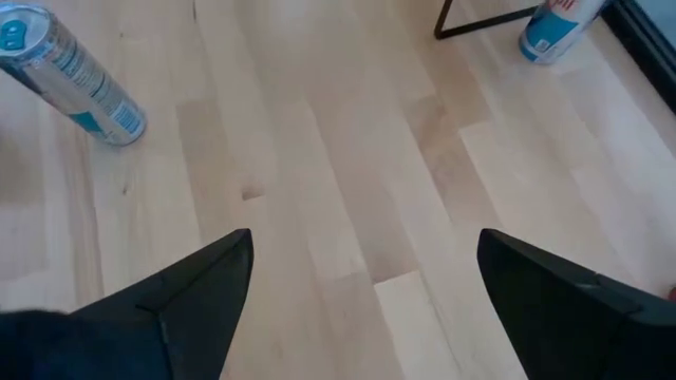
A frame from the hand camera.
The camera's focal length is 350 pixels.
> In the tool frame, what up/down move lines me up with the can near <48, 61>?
Up: 56 mm
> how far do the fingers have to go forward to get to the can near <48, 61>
168 mm
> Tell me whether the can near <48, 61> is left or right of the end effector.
Left
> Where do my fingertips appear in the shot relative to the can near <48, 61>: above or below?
Below
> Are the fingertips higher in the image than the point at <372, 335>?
Yes
